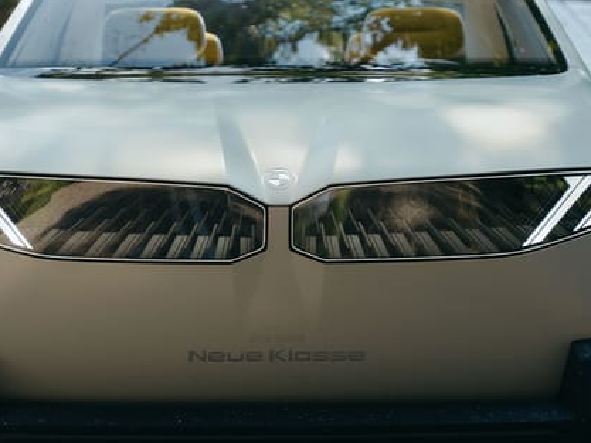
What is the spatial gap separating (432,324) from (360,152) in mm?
413

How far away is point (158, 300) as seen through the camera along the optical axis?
147 inches

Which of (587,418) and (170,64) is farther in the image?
(170,64)

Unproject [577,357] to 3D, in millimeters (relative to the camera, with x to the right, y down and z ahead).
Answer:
(626, 302, 3832)

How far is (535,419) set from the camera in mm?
3817

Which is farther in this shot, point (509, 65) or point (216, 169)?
point (509, 65)

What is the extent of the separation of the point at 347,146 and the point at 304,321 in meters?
0.41

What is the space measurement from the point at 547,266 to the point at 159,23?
1588mm

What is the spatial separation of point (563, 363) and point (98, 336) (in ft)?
3.39

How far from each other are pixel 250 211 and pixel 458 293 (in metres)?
0.49

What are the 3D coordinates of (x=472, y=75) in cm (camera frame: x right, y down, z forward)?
(47, -39, 455)

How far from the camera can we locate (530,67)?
4721 millimetres

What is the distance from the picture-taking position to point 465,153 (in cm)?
383

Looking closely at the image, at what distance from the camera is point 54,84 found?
438 cm

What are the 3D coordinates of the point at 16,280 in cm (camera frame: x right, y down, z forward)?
(-61, 13, 375)

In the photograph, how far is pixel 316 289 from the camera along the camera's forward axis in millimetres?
3710

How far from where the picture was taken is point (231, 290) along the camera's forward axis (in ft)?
12.2

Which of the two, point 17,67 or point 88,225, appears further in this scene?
point 17,67

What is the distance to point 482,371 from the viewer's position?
12.5 ft

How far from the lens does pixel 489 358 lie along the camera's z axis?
381cm

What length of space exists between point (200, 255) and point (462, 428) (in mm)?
700
